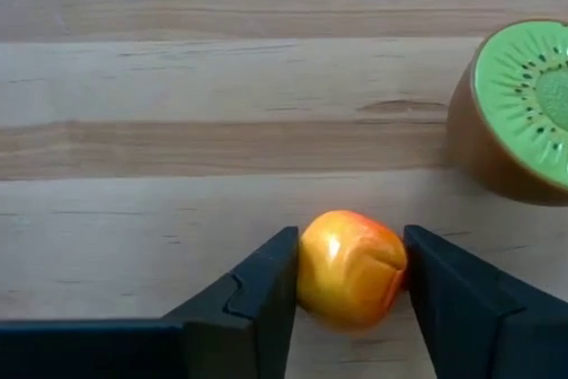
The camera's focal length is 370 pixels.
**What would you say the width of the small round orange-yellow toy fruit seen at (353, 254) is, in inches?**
1.0 inches.

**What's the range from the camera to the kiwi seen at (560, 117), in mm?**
84 millimetres.

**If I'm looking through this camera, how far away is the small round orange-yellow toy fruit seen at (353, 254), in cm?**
8.7 centimetres.

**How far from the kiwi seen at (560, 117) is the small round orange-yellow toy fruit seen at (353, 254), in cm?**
5.8 centimetres.

